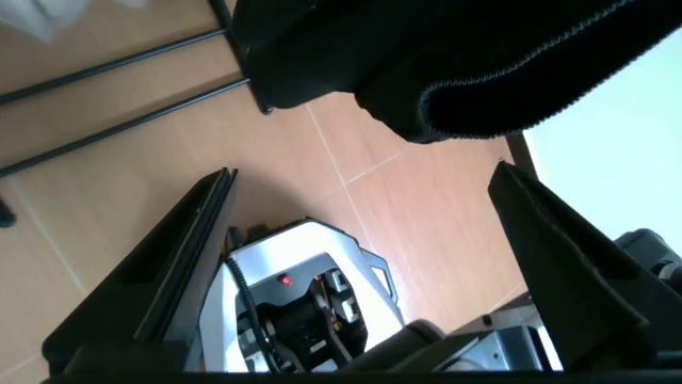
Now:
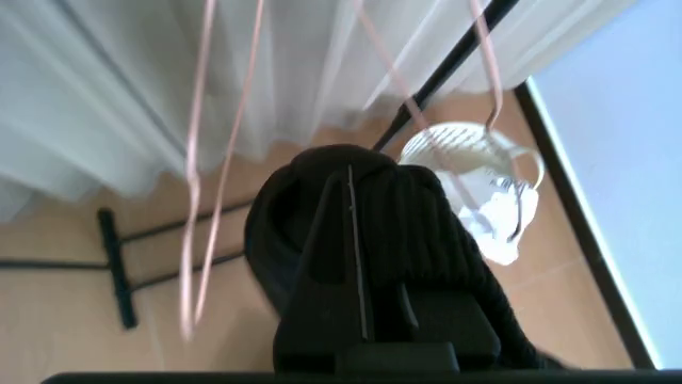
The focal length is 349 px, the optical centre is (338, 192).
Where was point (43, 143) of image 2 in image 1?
out of view
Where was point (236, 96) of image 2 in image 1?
out of view
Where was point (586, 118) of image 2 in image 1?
out of view
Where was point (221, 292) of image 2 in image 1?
[121, 169]
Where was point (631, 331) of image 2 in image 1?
[526, 161]
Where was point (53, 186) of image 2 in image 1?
out of view
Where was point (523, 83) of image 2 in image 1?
out of view
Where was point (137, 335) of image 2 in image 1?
[19, 231]
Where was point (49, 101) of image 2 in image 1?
out of view
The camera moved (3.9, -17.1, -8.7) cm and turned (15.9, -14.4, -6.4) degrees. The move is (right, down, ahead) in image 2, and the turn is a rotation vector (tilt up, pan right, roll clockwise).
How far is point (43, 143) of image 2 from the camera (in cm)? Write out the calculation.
Same point in image 1: out of view, so can't triangulate
Depth ≈ 68.7 cm
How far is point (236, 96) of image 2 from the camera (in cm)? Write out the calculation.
Same point in image 1: out of view, so can't triangulate
Depth ≈ 83.3 cm
